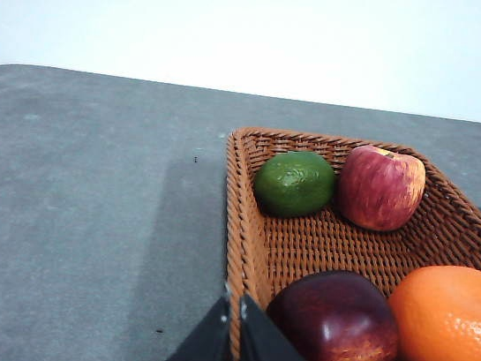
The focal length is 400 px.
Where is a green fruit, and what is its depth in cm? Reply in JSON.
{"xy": [295, 181], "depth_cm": 33.4}
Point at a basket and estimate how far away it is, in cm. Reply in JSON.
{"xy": [272, 251], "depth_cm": 32.0}
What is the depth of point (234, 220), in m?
0.258
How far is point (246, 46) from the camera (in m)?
0.668
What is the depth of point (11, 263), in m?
0.288
